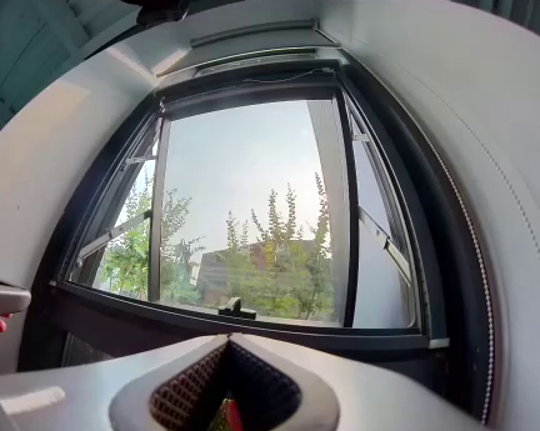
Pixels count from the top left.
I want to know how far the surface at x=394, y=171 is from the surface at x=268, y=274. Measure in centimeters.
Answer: 43.2 centimeters
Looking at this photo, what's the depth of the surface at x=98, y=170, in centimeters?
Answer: 38.6 centimeters
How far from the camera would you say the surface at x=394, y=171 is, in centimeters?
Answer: 31.6 centimeters
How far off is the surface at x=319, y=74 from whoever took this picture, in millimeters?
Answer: 588 millimeters
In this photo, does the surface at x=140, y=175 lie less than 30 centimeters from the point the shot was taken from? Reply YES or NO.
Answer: NO
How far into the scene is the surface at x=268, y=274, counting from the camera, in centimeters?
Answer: 58.3 centimeters
